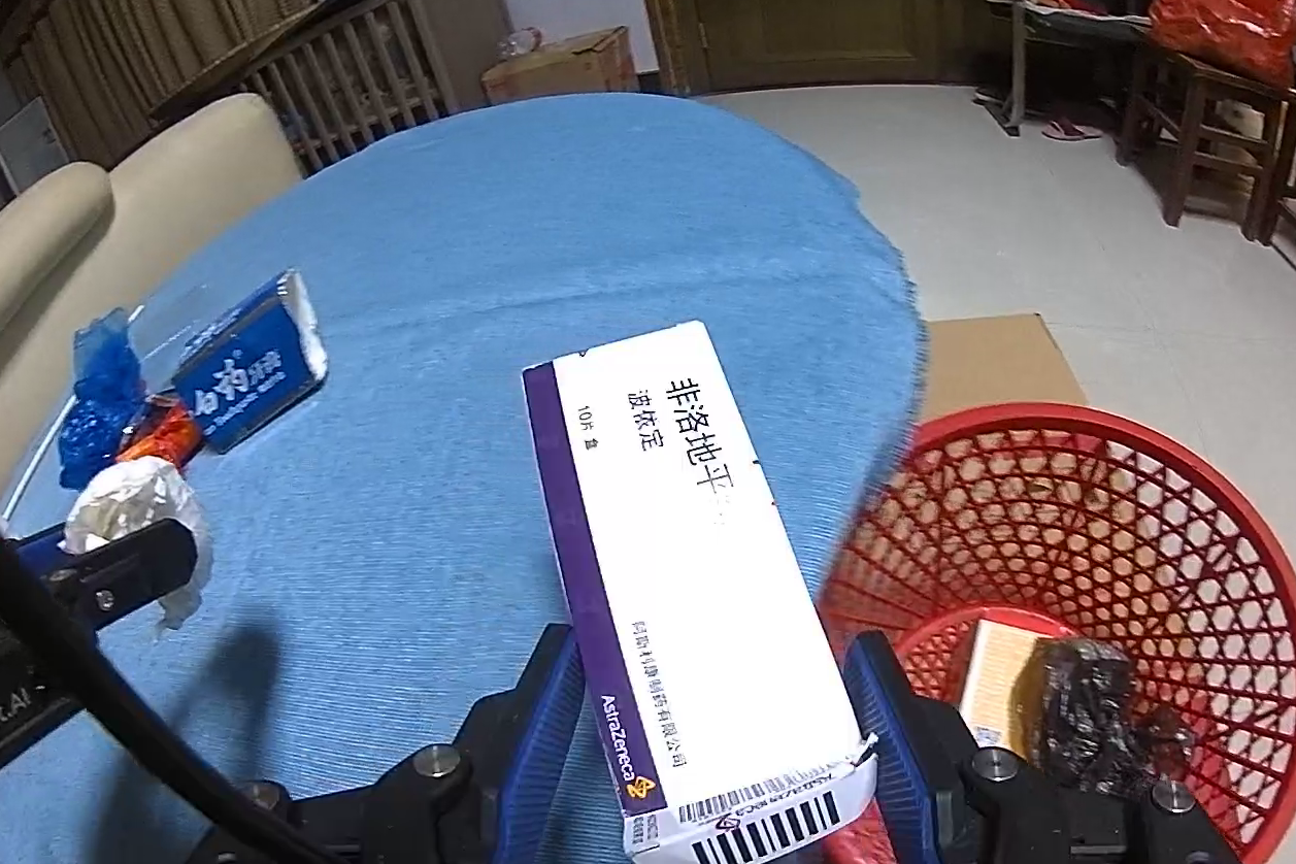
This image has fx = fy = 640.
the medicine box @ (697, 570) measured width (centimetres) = 4
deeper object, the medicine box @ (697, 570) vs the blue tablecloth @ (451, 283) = blue tablecloth
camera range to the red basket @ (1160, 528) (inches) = 10
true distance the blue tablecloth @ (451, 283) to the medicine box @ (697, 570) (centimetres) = 29
